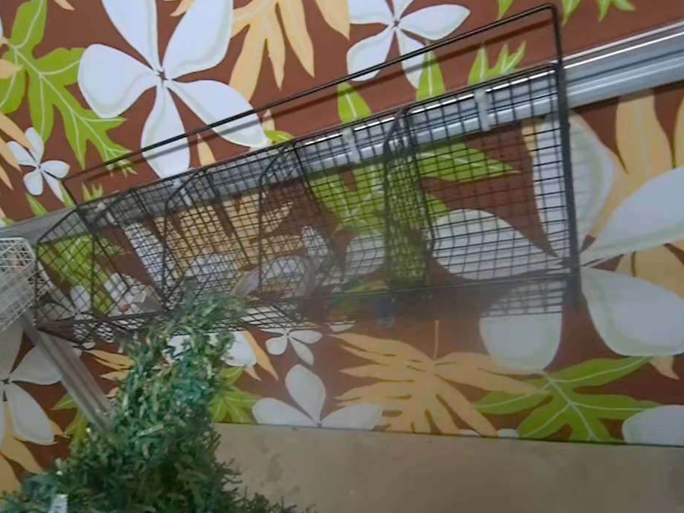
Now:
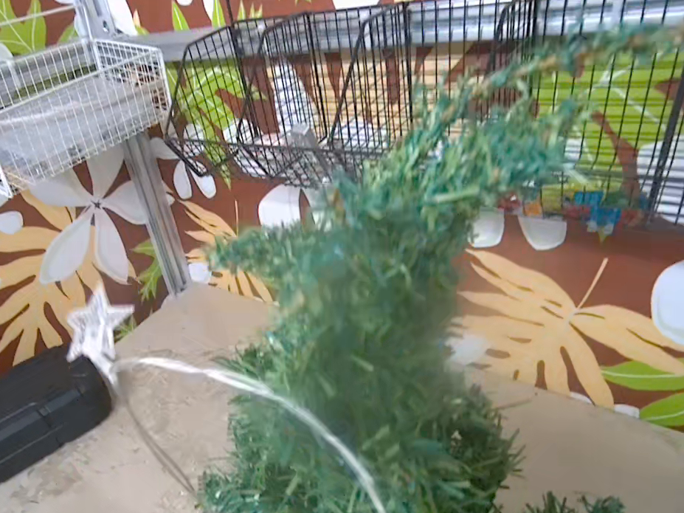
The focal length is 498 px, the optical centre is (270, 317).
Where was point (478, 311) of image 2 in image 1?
[361, 382]
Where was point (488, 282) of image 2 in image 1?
[359, 357]
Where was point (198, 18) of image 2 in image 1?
[53, 203]
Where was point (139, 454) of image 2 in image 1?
out of view
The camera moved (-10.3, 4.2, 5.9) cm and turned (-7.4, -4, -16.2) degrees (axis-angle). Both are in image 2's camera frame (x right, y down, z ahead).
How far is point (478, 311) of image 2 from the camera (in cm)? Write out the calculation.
Same point in image 1: (361, 382)
Lens distortion: small
Corrected for the turn = (361, 382) rotated by (7.4, 4, 16.2) degrees = (383, 346)
Disparity in x = 383 - 478 = -95 px
Pixels from centre = 383 - 270 = 113 px
Depth = (focal length * move right - pixels from centre * move ahead) / disparity = (498 * (-10.3) - 113 * 5.9) / (-95) = (-5129.4 - 666.7) / (-95) = -5796.1 / (-95) = 61.0 cm
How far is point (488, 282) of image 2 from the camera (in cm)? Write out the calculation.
Same point in image 1: (359, 357)
Lens distortion: small
Corrected for the turn = (359, 357) rotated by (7.4, 4, 16.2) degrees = (389, 322)
Disparity in x = 389 - 488 = -99 px
Pixels from centre = 389 - 270 = 119 px
Depth = (focal length * move right - pixels from centre * move ahead) / disparity = (498 * (-10.3) - 119 * 5.9) / (-99) = (-5129.4 - 702.1) / (-99) = -5831.5 / (-99) = 58.9 cm
